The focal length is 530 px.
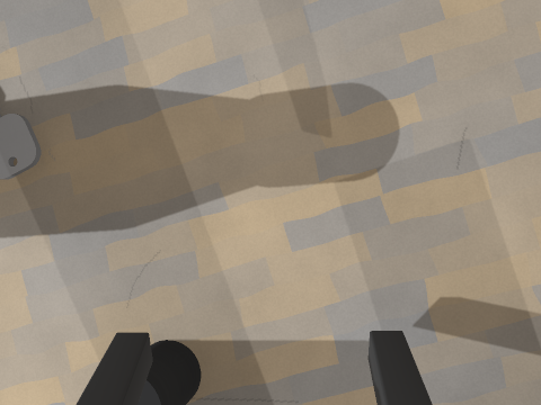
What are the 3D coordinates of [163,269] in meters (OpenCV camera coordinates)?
(-0.042, 0.026, 0.209)

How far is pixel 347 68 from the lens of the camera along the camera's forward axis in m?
0.20

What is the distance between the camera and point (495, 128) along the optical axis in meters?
0.19

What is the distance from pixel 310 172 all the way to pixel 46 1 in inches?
5.08

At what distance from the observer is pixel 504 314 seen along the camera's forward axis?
0.612ft

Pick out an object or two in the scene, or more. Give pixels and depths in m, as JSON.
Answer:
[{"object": "key", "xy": [5, 137], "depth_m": 0.218}, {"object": "cylinder", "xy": [171, 375], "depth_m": 0.182}]

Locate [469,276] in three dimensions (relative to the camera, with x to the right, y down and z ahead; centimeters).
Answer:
(7.1, 2.6, 18.9)

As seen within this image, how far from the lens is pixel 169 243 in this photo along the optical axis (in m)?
0.21

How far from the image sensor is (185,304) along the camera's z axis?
20.7 cm

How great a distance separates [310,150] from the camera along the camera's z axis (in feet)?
0.65

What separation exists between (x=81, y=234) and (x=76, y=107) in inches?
2.02

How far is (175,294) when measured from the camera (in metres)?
0.21

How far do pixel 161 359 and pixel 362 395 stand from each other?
74mm

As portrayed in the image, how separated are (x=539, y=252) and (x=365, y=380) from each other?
0.08m

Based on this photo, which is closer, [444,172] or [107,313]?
[444,172]

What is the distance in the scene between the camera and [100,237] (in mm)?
214
